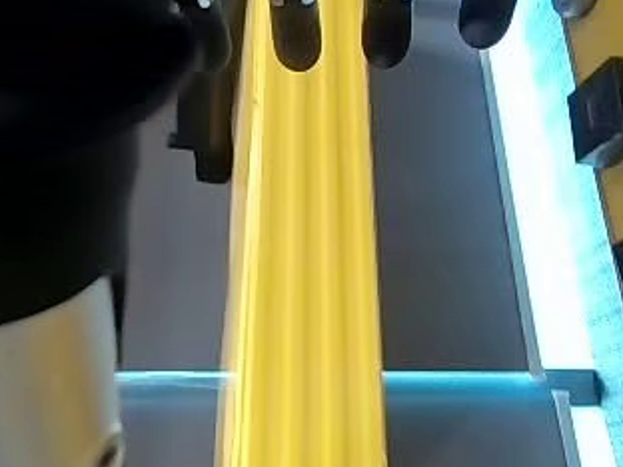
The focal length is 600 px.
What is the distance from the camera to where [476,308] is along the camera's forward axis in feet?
3.13

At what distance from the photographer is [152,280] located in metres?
0.94

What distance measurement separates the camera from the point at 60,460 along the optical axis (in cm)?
10.1

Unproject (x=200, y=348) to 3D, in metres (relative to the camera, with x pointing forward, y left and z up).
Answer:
(0.919, 0.158, -0.161)

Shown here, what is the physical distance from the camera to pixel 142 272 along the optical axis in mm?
942

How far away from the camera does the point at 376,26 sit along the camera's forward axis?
14.6 centimetres

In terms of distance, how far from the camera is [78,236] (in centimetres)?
7.7

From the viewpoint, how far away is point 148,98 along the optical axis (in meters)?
0.07

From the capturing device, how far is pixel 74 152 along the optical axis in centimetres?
6.7

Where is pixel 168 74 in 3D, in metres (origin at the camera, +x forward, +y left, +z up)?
(0.066, 0.016, 0.018)

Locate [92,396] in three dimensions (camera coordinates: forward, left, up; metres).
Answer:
(0.098, 0.033, -0.024)

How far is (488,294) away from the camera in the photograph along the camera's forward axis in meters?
0.96
